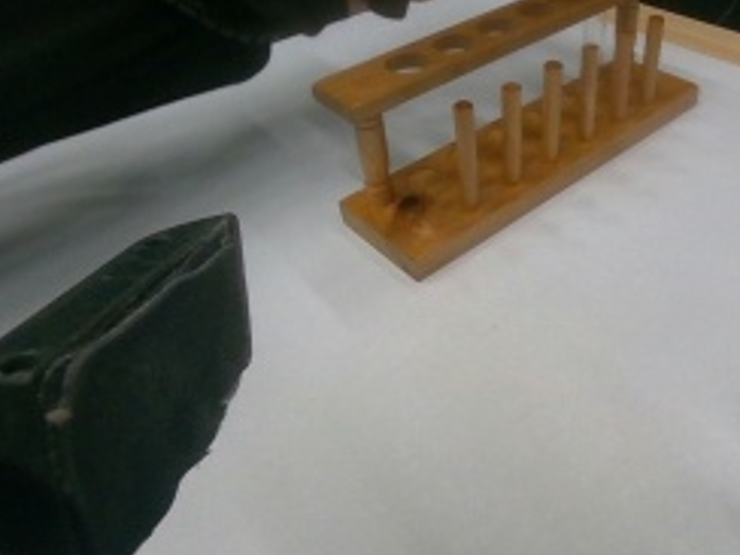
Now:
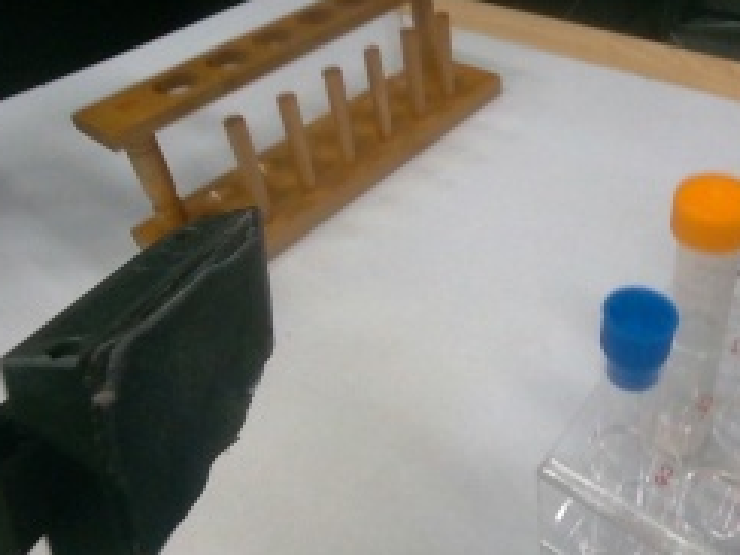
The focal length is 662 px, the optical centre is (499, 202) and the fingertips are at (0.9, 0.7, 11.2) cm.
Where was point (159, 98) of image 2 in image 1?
[389, 77]
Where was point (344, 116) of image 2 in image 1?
[555, 112]
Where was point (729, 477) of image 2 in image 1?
out of view
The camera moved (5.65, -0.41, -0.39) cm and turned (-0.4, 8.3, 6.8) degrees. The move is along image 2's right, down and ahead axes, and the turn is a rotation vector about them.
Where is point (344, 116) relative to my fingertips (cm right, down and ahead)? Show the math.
Match in image 1: (555, 112)
Lens distortion: small
Corrected for the turn = (555, 112) rotated by (0.4, -8.3, -6.8) degrees = (448, 107)
Disparity in x = 448 - 344 = 104 px
Pixels from centre = 448 - 499 = -51 px
Depth = (focal length · move right - pixels from centre · move ahead) / disparity = (662 · 5.65 - (-51) · (-0.39)) / 104 = (3740.3 - 19.89) / 104 = 3720.41 / 104 = 35.8 cm
Right of the camera = (x - centre x) · depth / focal length = (344 - 499) · 35.8 / 662 = -8.4 cm
Down from the camera = (y - centre y) · depth / focal length = (116 - 202) · 35.8 / 662 = -4.7 cm
Offset = (right, down, depth) - fingertips = (-8.4, -4.7, 35.8) - (0.9, 0.7, 11.2) = (-9.3, -5.4, 24.6) cm
Between the fingers? no
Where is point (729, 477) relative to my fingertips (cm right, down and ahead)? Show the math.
Match in image 1: out of view, so can't triangulate
Depth ≈ 16.2 cm
Right of the camera = (x - centre x) · depth / focal length = (729 - 499) · 16.2 / 662 = 5.6 cm
Down from the camera = (y - centre y) · depth / focal length = (477 - 202) · 16.2 / 662 = 6.7 cm
Offset = (right, down, depth) - fingertips = (5.6, 6.7, 16.2) - (0.9, 0.7, 11.2) = (4.7, 6.0, 5.0) cm
Between the fingers? no
